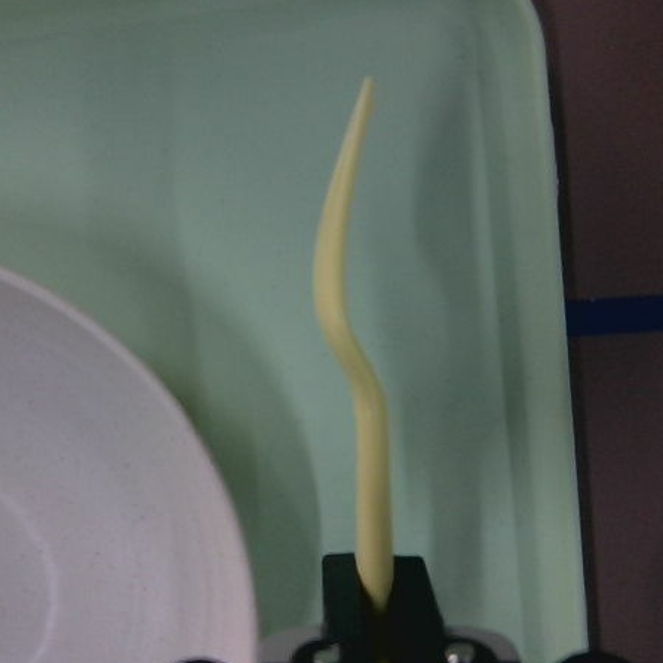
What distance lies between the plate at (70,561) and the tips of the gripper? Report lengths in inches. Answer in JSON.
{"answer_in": 3.5}

